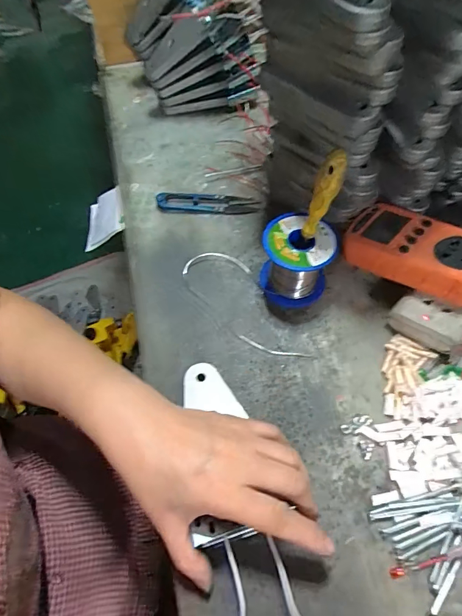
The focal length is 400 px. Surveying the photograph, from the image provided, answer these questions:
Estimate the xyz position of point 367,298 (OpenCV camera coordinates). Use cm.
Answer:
(13.5, -0.9, 39.1)

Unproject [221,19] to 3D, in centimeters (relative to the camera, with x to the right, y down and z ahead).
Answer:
(-1.1, -32.2, 44.3)

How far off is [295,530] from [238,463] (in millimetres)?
52

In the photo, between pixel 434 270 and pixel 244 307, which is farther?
pixel 244 307

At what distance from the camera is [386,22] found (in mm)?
240

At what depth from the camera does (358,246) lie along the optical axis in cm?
37.1

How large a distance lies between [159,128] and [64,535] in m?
0.475

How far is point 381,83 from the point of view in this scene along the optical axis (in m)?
0.279

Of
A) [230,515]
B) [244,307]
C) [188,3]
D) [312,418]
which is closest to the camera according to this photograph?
[230,515]

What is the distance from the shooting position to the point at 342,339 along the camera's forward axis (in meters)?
0.370

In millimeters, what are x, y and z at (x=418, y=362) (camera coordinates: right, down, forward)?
(165, 48, 349)

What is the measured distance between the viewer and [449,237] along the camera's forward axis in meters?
0.353

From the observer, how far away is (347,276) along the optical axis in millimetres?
404

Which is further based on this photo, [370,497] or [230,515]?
[370,497]

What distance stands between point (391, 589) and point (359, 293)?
0.794ft

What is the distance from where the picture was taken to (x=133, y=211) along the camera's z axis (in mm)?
453

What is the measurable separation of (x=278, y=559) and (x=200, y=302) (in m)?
0.223

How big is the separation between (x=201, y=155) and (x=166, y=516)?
0.407 metres

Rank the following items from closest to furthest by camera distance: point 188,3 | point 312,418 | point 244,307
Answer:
point 312,418
point 244,307
point 188,3

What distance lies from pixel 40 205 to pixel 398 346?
1.570 metres

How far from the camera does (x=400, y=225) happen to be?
0.377m

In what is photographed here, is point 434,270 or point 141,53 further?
point 141,53

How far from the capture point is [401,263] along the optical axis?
0.350m
